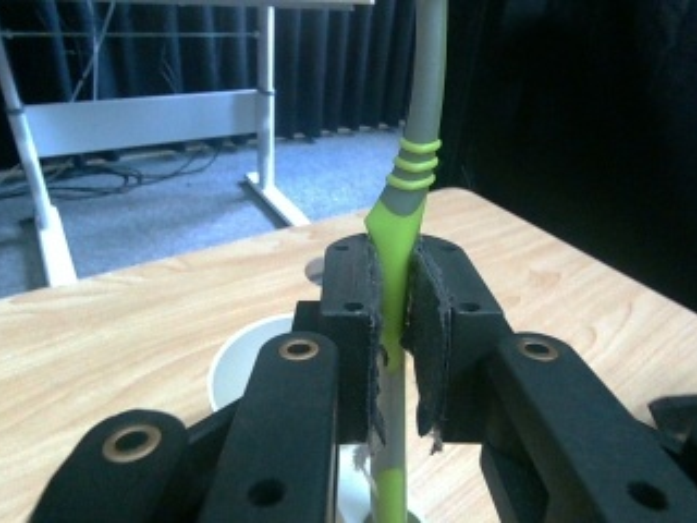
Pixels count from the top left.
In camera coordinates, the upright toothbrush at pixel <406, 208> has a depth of 99 mm.
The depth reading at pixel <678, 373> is 353 mm.
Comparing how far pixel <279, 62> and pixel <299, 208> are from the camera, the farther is pixel <279, 62>.
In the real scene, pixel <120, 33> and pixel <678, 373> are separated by 1958 mm, point to point.
